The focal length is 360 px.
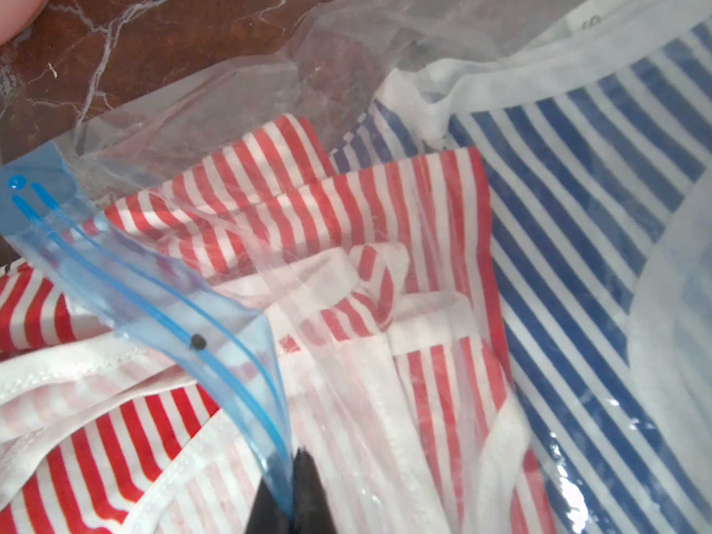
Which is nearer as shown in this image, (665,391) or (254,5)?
(665,391)

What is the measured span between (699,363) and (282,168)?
0.555 feet

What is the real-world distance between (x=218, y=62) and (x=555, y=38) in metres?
0.16

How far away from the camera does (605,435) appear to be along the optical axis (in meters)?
0.16

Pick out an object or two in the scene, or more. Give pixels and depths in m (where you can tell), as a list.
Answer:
- blue-striped garment (592, 160): 0.157 m
- blue zip strip (173, 317)

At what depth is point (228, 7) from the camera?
185mm

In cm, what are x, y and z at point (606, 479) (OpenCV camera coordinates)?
(9.0, 7.4, 15.6)

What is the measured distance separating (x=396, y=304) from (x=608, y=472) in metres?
0.10

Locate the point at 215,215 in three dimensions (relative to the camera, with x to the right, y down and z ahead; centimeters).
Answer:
(-6.6, -2.3, 16.0)

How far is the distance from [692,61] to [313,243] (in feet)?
0.49

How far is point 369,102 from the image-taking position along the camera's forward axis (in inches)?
6.69

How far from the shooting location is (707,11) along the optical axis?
0.496 ft

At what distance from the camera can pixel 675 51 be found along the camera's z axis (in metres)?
0.15

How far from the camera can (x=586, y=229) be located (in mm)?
157

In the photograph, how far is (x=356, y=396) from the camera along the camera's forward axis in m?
0.15

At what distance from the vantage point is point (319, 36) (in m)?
0.18

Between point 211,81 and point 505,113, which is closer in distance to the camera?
point 505,113

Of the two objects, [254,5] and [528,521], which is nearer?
[528,521]
